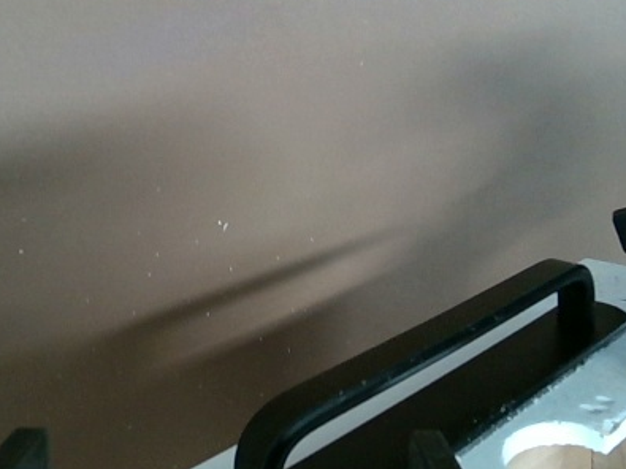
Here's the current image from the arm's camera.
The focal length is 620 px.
depth reading for the handle at column 425, row 355 = 8.5 in
point column 374, row 8–the handle at column 425, row 355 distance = 9.2 in
range to point column 287, row 76 = 13.2 in
point column 148, row 335 z-depth = 12.2 in
